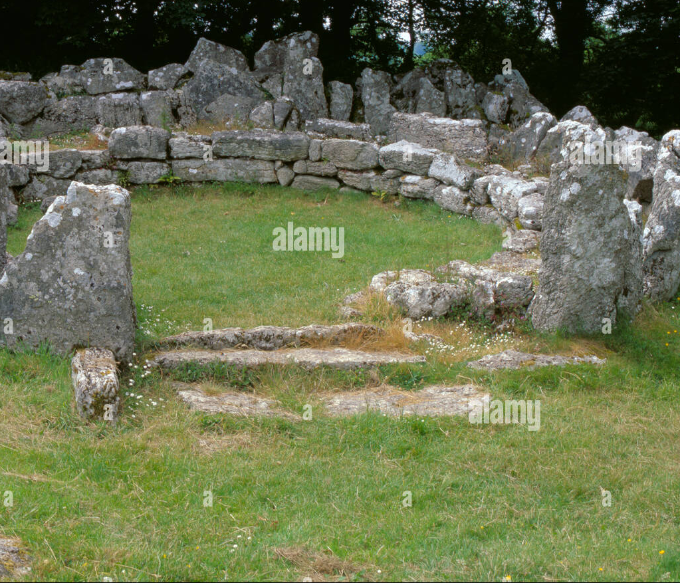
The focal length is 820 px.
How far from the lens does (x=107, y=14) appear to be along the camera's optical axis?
21060 mm

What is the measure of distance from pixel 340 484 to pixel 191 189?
1097cm

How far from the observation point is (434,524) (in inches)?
239

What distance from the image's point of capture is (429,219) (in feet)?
50.7

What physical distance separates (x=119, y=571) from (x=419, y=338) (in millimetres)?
5347

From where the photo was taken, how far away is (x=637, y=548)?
226 inches

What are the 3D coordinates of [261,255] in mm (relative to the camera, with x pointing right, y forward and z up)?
(-1263, 13083, 578)

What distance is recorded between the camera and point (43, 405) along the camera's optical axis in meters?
7.42

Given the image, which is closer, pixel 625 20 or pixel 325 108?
pixel 325 108

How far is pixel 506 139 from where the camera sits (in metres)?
18.1

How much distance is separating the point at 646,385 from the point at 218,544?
5235mm

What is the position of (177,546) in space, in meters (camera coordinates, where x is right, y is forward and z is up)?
(-1.10, 5.50, -1.72)

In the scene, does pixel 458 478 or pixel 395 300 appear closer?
pixel 458 478

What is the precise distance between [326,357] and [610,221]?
3691 millimetres

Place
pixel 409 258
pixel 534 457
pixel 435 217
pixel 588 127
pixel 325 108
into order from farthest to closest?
pixel 325 108
pixel 435 217
pixel 409 258
pixel 588 127
pixel 534 457

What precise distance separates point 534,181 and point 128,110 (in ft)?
28.9

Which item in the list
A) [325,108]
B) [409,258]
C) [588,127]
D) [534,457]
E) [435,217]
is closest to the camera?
[534,457]

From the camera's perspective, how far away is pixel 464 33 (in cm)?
2392

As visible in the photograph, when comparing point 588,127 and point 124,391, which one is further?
point 588,127

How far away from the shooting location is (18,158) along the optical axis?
619 inches

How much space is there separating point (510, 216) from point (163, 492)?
380 inches

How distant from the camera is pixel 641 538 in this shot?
5.97 m
